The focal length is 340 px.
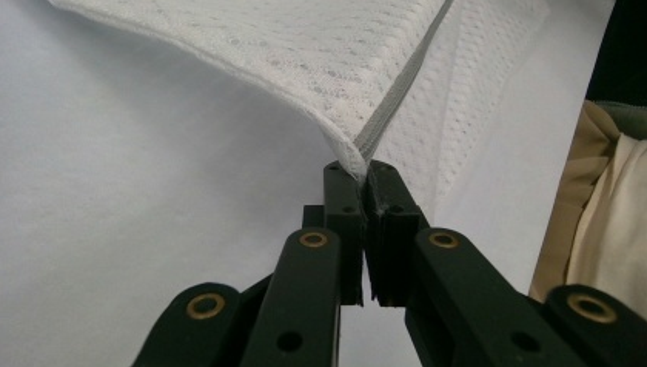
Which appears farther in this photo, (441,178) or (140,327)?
(441,178)

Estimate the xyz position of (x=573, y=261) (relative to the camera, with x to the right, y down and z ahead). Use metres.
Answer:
(0.159, 0.049, 0.211)

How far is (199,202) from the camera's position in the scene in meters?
0.122

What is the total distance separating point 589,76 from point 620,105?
40mm

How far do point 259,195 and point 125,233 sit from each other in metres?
0.047

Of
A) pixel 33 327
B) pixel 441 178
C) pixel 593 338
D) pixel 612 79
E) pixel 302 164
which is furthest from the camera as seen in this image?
pixel 612 79

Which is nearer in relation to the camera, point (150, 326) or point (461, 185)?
point (150, 326)

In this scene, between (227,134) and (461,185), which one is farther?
(461,185)

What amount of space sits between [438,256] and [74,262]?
106 millimetres

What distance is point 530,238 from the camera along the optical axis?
7.59 inches

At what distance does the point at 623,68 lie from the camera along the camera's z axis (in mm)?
318

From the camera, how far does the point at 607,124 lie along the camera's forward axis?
27.1cm

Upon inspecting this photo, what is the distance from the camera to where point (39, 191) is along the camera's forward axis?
10.3cm

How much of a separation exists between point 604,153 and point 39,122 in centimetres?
34.9

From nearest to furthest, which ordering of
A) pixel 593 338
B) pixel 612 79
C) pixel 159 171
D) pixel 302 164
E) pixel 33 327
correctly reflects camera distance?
pixel 593 338, pixel 33 327, pixel 159 171, pixel 302 164, pixel 612 79

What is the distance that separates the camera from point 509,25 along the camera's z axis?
240 millimetres

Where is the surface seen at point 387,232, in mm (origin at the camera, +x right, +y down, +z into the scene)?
(15, 11, 77)

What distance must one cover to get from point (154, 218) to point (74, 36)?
0.072 metres

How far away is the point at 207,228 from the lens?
12.1 cm

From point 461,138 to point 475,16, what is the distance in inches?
3.89

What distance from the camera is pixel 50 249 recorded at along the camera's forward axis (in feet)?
0.330

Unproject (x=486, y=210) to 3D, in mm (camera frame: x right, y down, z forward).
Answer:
(89, 15, 183)

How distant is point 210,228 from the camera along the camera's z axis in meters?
0.121
